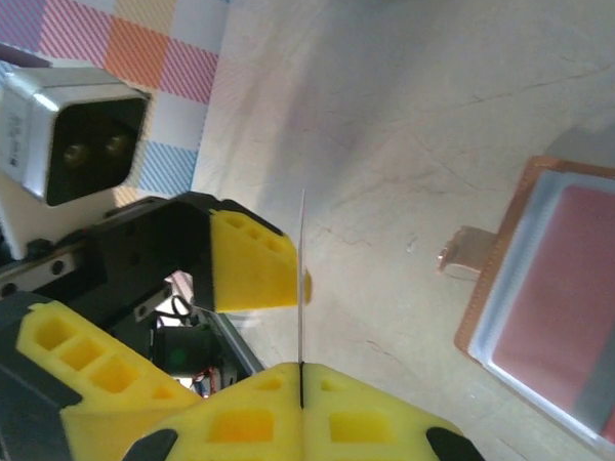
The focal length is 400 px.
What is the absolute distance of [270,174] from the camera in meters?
0.438

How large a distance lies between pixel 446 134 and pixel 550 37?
6.8 cm

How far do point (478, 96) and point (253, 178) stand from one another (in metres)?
0.291

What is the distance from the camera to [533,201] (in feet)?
0.624

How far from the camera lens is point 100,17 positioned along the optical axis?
60.9 cm

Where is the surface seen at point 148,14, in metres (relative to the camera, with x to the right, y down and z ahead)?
(-0.257, -0.348, 0.639)

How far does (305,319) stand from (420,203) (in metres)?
0.147

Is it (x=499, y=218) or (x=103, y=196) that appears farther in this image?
(x=499, y=218)

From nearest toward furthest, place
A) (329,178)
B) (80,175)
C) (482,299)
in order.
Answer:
(80,175) < (482,299) < (329,178)

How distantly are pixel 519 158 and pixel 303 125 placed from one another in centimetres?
22.7

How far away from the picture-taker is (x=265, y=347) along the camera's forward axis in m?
0.393

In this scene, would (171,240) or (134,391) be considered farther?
(171,240)

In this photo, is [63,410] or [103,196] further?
[103,196]

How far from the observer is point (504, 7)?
222 mm

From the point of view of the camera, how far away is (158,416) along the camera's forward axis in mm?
107

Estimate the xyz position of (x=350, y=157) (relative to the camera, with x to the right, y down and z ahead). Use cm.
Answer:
(3.4, -5.8, 32.1)

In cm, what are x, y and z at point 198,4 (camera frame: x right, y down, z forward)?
(-18.4, -38.1, 67.2)

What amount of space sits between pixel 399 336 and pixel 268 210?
22.1 centimetres

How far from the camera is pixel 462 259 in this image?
0.221 m

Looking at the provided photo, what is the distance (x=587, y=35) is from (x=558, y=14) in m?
0.021

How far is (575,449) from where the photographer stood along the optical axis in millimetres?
166

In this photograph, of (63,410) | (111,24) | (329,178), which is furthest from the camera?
(111,24)

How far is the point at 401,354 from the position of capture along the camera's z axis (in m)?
0.249
